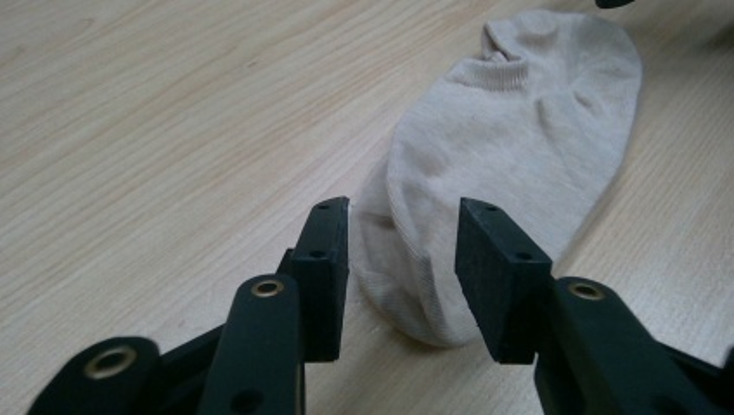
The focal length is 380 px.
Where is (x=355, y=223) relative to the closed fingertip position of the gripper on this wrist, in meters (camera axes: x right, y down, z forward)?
(-0.014, -0.001, 0.035)

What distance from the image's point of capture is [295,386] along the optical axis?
0.05 meters

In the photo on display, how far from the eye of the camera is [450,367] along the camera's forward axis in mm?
128

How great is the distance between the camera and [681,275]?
0.468 ft

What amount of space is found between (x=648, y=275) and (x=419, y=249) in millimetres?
95

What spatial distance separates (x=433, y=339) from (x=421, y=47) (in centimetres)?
16.5

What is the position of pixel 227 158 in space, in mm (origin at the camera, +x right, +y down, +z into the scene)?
(-66, -24, 178)

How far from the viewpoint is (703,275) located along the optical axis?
0.468 feet

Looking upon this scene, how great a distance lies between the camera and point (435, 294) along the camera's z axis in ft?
0.37

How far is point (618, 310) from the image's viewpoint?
0.207 feet

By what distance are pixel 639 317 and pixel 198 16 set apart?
0.930ft

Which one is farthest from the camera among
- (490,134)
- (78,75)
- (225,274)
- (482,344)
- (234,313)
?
(78,75)

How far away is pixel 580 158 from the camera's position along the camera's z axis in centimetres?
16.5

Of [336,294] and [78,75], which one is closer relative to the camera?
[336,294]

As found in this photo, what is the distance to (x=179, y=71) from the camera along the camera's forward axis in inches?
8.34

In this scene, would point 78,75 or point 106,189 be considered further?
point 78,75

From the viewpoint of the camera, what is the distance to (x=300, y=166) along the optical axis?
0.17m

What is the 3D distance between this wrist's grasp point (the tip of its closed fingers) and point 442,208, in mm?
38

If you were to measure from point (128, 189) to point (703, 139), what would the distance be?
0.27 meters

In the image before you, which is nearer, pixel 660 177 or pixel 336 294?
pixel 336 294

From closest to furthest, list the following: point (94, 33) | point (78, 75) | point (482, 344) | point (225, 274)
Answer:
point (482, 344) < point (225, 274) < point (78, 75) < point (94, 33)

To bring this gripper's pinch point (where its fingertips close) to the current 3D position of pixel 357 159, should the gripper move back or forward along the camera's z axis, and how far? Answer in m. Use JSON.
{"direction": "forward", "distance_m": 0.062}

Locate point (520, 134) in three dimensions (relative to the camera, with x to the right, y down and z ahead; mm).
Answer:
(70, -34, 171)

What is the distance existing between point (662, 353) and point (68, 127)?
0.25 meters

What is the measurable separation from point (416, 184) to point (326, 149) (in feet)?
0.17

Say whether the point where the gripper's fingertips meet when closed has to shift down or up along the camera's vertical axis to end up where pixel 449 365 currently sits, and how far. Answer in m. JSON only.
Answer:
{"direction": "down", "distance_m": 0.047}

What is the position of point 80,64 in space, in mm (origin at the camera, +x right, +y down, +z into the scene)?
(-167, -83, 217)
